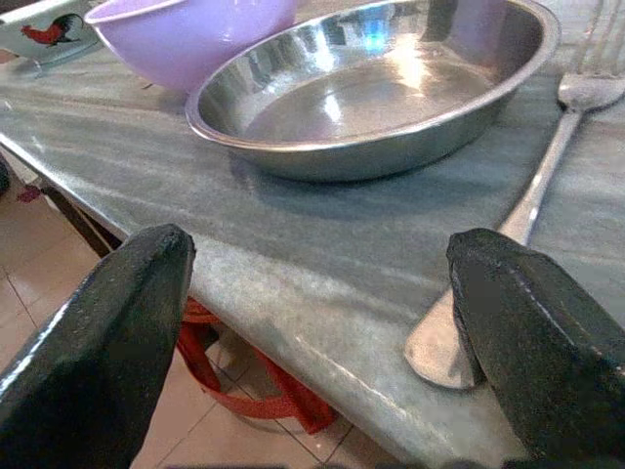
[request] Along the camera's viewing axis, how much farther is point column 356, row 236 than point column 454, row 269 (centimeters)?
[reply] 3.0
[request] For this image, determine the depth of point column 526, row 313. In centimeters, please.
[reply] 6.6
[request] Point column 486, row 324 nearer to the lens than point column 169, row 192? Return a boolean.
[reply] true
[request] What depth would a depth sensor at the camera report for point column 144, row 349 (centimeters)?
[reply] 7.1
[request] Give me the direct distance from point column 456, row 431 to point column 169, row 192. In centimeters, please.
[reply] 15.9
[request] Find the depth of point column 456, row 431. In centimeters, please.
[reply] 8.0
